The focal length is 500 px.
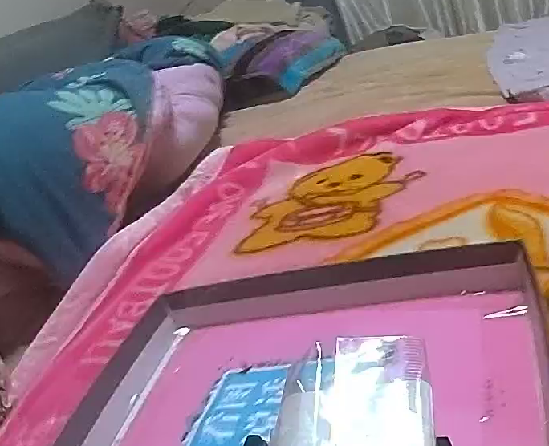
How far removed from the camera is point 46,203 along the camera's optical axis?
1.835 feet

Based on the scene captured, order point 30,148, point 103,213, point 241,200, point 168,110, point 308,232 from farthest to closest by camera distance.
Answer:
point 168,110 → point 241,200 → point 103,213 → point 30,148 → point 308,232

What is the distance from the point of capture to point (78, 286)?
21.94 inches

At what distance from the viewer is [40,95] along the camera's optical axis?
2.056 ft

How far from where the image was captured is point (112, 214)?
0.630 m

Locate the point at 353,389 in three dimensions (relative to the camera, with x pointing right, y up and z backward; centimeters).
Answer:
(2.0, -4.2, -11.8)

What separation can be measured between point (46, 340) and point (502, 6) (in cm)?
260.0

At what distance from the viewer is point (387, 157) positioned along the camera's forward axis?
24.31 inches

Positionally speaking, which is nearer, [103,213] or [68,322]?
[68,322]

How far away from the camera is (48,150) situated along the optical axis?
0.575 m

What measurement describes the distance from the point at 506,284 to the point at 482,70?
0.787 metres

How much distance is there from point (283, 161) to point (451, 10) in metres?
2.178

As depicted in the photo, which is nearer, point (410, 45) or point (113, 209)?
point (113, 209)

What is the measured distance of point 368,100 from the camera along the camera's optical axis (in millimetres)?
991

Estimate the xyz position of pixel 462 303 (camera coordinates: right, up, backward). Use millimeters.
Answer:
(130, -53, -320)

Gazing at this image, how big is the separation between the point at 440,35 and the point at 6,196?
92.66 inches

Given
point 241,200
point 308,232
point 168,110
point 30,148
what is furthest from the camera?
point 168,110

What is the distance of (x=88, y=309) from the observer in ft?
1.792

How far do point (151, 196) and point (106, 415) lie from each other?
19.78 inches

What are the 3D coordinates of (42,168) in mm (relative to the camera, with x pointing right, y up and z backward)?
(-287, 80, -562)

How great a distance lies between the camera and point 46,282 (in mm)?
641

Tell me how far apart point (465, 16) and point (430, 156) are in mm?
2207

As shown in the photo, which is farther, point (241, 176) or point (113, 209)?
point (241, 176)
